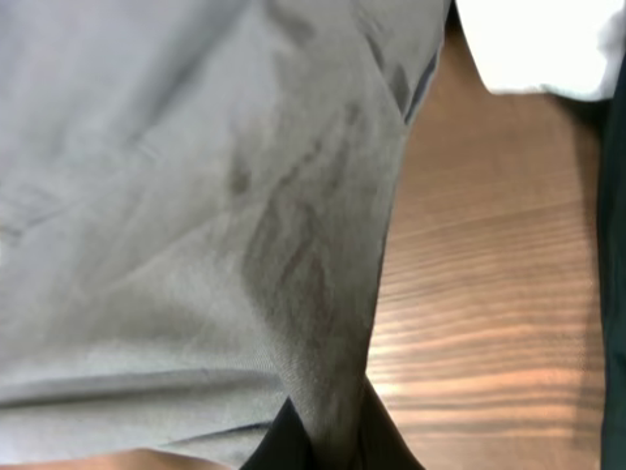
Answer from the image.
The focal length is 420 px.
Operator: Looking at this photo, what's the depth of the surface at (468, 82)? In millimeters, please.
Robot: 227 mm.
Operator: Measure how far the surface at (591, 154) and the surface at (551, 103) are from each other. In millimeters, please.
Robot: 33 mm.
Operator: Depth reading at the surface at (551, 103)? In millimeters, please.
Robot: 212 mm.
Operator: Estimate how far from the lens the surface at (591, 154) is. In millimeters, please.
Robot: 210 mm.
